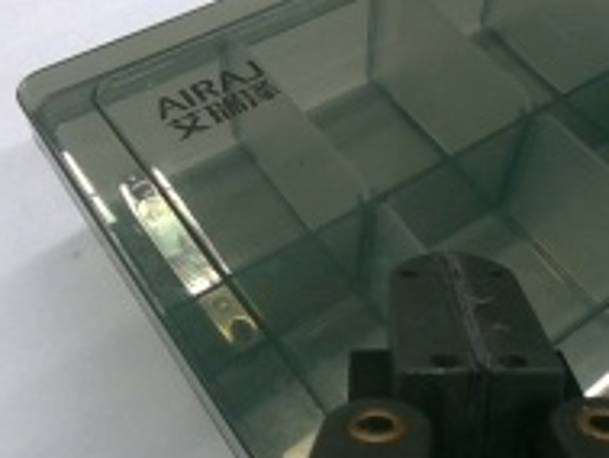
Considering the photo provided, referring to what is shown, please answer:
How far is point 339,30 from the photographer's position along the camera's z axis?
8.34 inches

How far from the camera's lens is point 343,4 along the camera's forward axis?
8.23 inches

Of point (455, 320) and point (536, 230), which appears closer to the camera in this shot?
point (455, 320)

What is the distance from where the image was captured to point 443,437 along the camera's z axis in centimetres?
7.7

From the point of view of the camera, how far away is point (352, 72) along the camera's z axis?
0.219 metres

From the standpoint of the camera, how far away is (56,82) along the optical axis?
0.601 ft

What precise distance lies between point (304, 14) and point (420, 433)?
161 mm

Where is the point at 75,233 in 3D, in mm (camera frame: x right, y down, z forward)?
(-62, 2, 201)

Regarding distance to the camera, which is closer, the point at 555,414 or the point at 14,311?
the point at 555,414

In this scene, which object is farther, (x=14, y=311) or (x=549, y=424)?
(x=14, y=311)

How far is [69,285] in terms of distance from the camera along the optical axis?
0.628ft

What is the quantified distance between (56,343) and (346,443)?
132mm

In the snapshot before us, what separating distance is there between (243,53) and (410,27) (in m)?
0.054

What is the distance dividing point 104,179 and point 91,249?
3.5 centimetres

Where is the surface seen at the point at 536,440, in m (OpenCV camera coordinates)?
(0.025, 0.023, 0.073)

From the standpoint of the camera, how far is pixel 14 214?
205 millimetres

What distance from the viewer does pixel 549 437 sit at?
6.6cm
